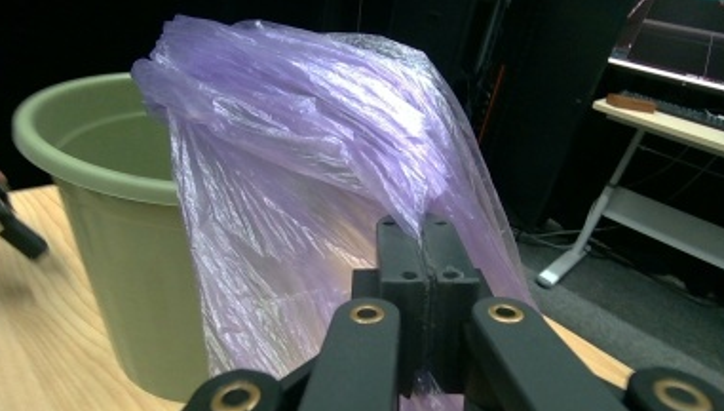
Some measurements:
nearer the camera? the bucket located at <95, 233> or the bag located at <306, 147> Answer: The bag.
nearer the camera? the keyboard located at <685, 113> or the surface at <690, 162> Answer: The keyboard located at <685, 113>.
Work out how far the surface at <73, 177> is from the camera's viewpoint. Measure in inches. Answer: Roughly 7.9 inches from the viewpoint.
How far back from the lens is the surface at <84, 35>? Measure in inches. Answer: Roughly 42.2 inches.
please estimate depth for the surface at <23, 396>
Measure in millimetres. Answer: The camera is 297 millimetres from the surface at <23, 396>.
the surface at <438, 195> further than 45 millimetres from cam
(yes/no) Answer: Yes.
